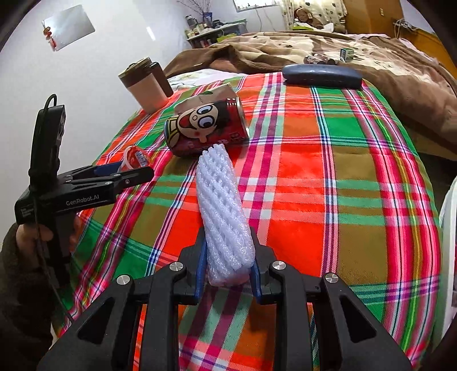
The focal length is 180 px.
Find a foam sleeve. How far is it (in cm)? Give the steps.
Location: (223, 205)
Opposite edges: (201, 218), (244, 212)
Apparent size = √((244 - 201)² + (218 - 212)²) = 43 px
Physical size ≈ 2.6 cm
Distance = focal length · physical size / apparent size = 180 · 2.6 / 43 = 10.9 cm
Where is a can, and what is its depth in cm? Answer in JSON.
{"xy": [206, 128], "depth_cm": 16.5}
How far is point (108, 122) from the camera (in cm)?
102.5
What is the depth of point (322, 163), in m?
0.14
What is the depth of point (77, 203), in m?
0.11
